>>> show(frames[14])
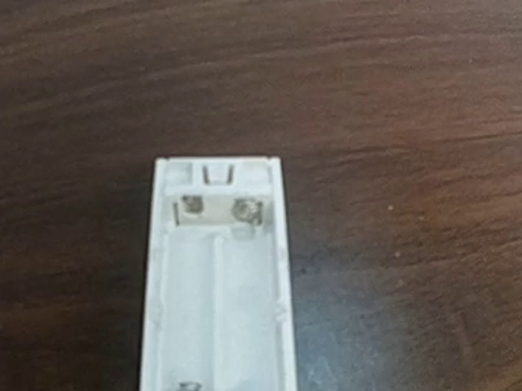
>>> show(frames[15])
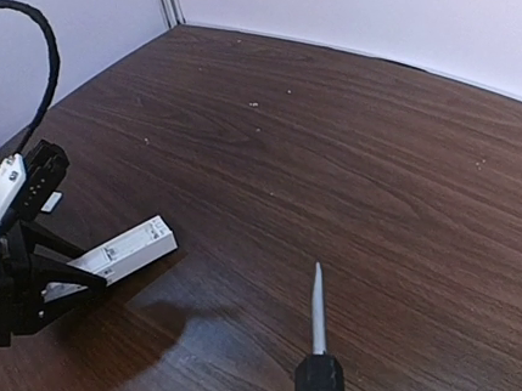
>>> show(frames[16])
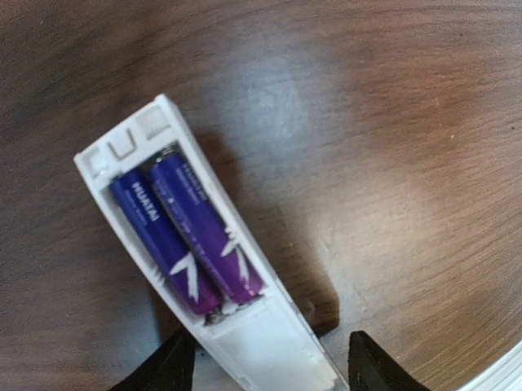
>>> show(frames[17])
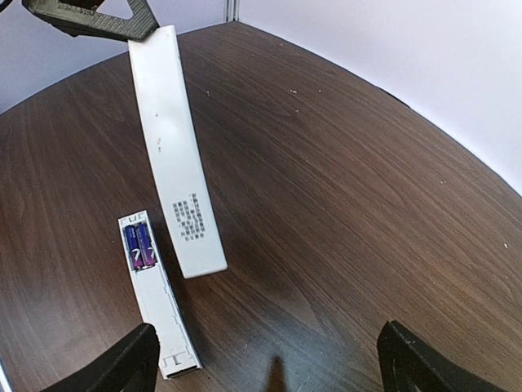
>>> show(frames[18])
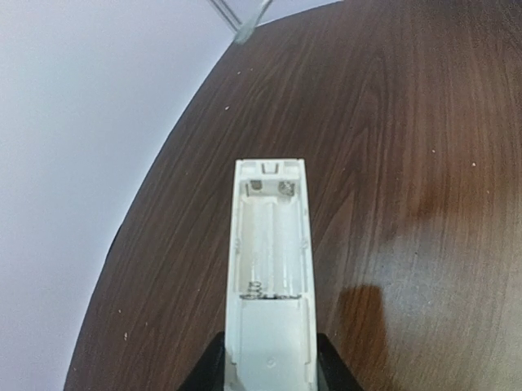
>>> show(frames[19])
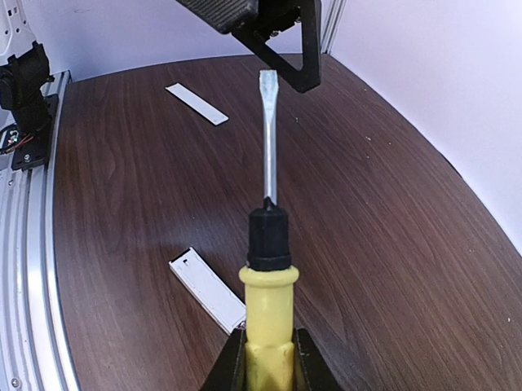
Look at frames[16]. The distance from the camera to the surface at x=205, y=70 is 0.08 metres.
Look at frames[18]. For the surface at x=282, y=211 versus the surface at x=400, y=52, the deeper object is the surface at x=400, y=52.
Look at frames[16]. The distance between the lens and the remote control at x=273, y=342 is 0.08 metres.
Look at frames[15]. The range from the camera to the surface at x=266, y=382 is 0.26 metres.
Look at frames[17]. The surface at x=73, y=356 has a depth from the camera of 0.17 metres.
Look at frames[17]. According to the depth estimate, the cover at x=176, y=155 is 0.15 metres from the camera.
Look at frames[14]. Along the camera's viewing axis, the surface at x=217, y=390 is 0.09 metres out.
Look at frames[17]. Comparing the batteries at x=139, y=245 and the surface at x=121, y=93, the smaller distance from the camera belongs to the batteries at x=139, y=245.
